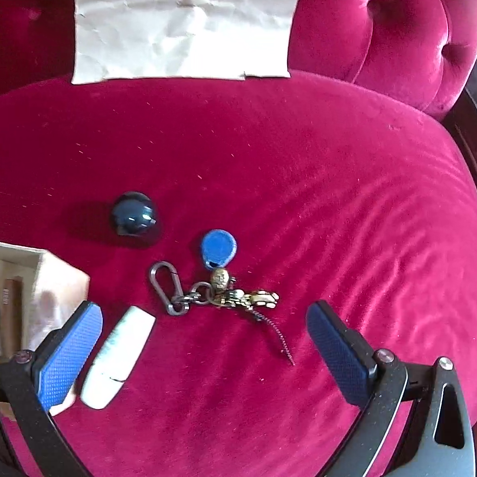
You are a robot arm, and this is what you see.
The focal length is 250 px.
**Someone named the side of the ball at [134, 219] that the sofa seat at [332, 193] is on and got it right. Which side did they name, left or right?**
Right

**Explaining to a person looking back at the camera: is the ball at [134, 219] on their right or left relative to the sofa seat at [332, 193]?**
Right

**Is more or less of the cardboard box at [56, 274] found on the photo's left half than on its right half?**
More

